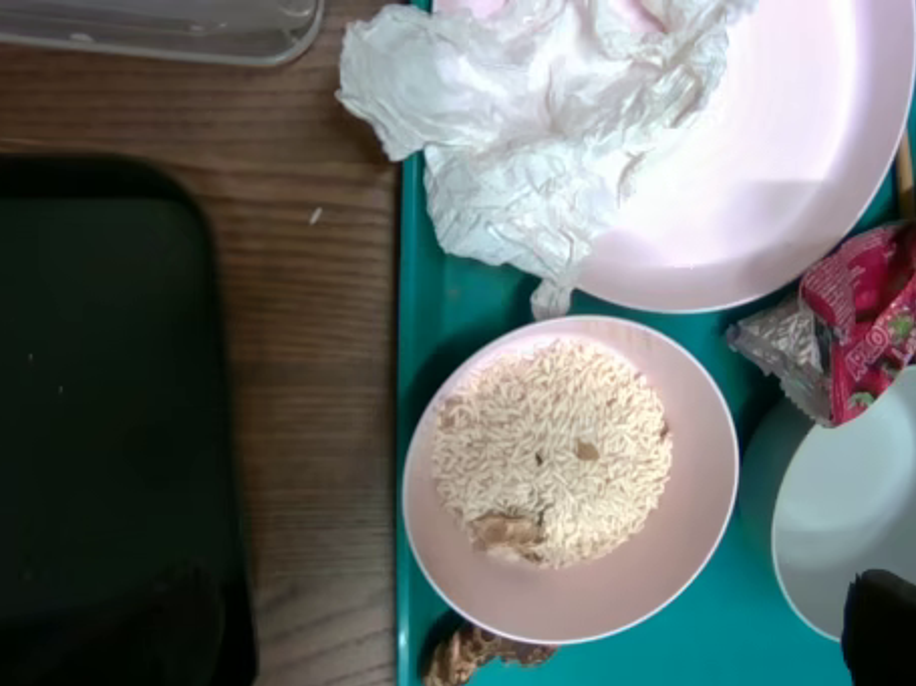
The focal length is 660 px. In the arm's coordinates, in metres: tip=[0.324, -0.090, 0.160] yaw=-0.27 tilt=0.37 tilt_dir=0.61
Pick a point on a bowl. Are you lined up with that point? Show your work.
Bowl: pixel (570, 604)
Spot straight below the gripper: (438, 395)
Error right in the image: about 0.048 m
Error up in the image: about -0.084 m
Image right, in the arm's axes = (cos(yaw), sin(yaw)) = (cos(-0.27), sin(-0.27)) = (0.964, -0.267)
Image up, in the arm's axes = (-sin(yaw), cos(yaw)) = (0.267, 0.964)
Move = error right * image right + error up * image up = 0.048 * (0.964, -0.267) + (-0.084) * (0.267, 0.964) = (0.024, -0.094) m
New position = tip + move = (0.324, -0.090) + (0.024, -0.094) = (0.348, -0.184) m
Distance to move = sqrt(0.024^2 + (-0.094)^2) = 0.097 m
Lined up (within 0.02 m)? 0.097 >= 0.02, so no
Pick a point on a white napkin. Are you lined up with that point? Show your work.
White napkin: pixel (536, 93)
Spot straight below the gripper: (438, 395)
Error right in the image: about 0.037 m
Error up in the image: about 0.103 m
Image right, in the arm's axes = (cos(yaw), sin(yaw)) = (cos(-0.27), sin(-0.27)) = (0.964, -0.267)
Image up, in the arm's axes = (-sin(yaw), cos(yaw)) = (0.267, 0.964)
Move = error right * image right + error up * image up = 0.037 * (0.964, -0.267) + 0.103 * (0.267, 0.964) = (0.063, 0.089) m
New position = tip + move = (0.324, -0.090) + (0.063, 0.089) = (0.387, -0.001) m
Distance to move = sqrt(0.063^2 + 0.089^2) = 0.109 m
Lined up (within 0.02 m)? 0.109 >= 0.02, so no
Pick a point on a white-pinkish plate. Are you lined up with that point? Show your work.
White-pinkish plate: pixel (755, 194)
Spot straight below the gripper: (438, 395)
Error right in the image: about 0.131 m
Error up in the image: about 0.071 m
Image right, in the arm's axes = (cos(yaw), sin(yaw)) = (cos(-0.27), sin(-0.27)) = (0.964, -0.267)
Image up, in the arm's axes = (-sin(yaw), cos(yaw)) = (0.267, 0.964)
Move = error right * image right + error up * image up = 0.131 * (0.964, -0.267) + 0.071 * (0.267, 0.964) = (0.145, 0.033) m
New position = tip + move = (0.324, -0.090) + (0.145, 0.033) = (0.469, -0.057) m
Distance to move = sqrt(0.145^2 + 0.033^2) = 0.149 m
Lined up (within 0.02 m)? 0.149 >= 0.02, so no
